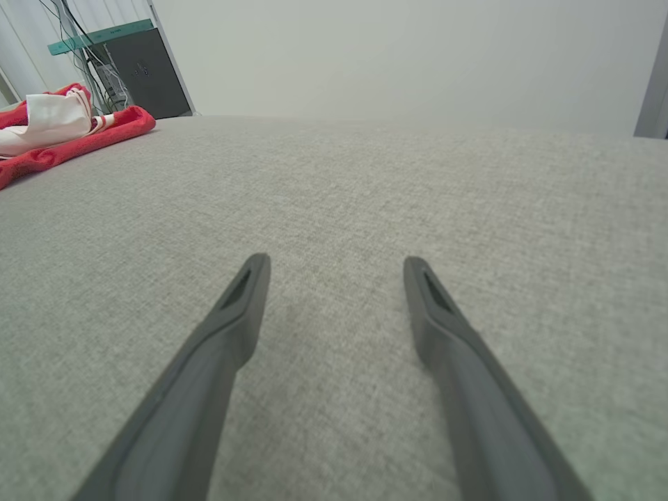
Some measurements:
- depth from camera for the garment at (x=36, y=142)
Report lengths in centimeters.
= 31.5
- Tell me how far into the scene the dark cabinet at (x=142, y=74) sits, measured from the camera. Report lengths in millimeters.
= 1830
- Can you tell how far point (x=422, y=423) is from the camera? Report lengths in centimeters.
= 7.5
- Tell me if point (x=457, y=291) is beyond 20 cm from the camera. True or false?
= False
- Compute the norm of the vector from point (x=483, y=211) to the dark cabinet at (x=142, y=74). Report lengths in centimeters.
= 223.3
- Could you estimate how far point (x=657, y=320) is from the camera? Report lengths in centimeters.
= 8.3
